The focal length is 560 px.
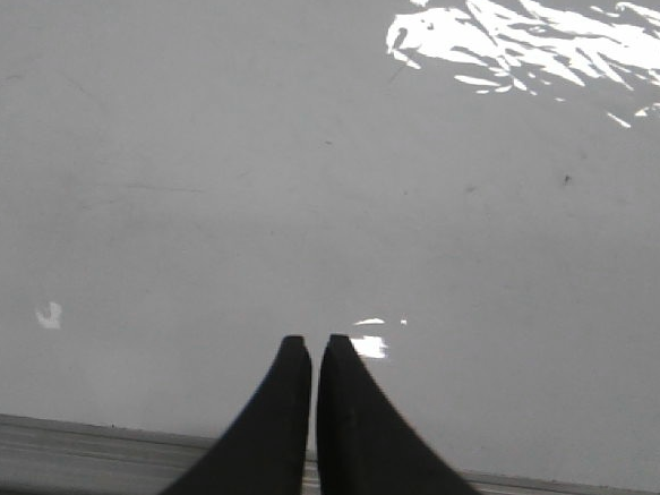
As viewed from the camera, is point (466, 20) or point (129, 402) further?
point (466, 20)

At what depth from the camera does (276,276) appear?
0.180 meters

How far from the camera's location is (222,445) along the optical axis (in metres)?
0.076

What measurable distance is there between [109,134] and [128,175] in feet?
0.054

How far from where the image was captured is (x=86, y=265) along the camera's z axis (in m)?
0.181

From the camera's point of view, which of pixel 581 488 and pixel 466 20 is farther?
pixel 466 20

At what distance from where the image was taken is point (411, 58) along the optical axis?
193mm

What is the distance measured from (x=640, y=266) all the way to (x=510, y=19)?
94mm

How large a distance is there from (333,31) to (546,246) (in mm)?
103

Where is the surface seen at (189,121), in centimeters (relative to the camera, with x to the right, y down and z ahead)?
(-4.8, -4.3, 18.9)

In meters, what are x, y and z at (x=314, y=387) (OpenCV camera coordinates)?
(-0.004, 0.037, 0.151)

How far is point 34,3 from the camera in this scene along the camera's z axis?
19.5 centimetres

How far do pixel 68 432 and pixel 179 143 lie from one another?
9.6 centimetres

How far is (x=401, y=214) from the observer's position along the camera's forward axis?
18.3cm

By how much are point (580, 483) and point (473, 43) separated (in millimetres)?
145

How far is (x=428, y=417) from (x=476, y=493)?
0.111m

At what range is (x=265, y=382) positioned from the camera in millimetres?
93

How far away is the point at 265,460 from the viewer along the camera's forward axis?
0.072 m

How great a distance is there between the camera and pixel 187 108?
19.0cm

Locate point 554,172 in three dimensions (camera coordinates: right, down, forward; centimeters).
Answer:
(7.3, -2.5, 18.5)
